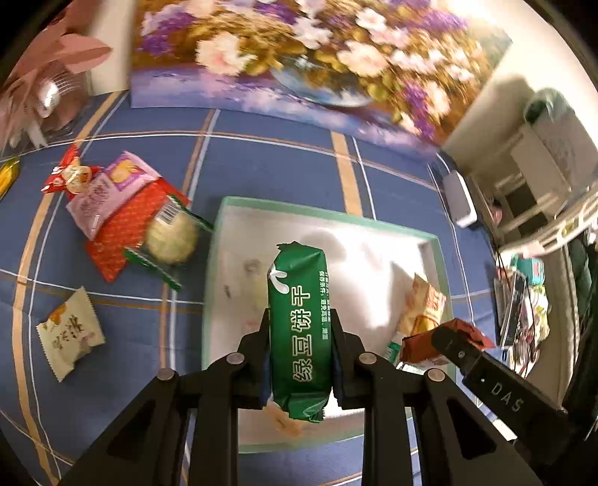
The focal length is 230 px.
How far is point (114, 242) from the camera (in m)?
0.176
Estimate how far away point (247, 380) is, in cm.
7.1
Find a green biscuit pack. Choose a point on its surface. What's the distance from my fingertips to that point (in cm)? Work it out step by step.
Where the fingertips would meet: pixel (297, 316), depth ≈ 13.1 cm
Green biscuit pack: pixel (298, 277), depth ≈ 9.5 cm
Ahead = object depth - fingertip depth = 9.5 - 13.1 = -3.6 cm
Right of the fingertips ≈ 0.0 cm
Down from the fingertips ≈ -2.6 cm
Straight-line distance = √(ahead² + right² + down²) = √((-3.6)² + 0.0² + (-2.6)²) = 4.4 cm
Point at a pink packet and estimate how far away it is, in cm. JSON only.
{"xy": [127, 174], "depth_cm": 18.0}
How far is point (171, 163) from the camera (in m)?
0.235
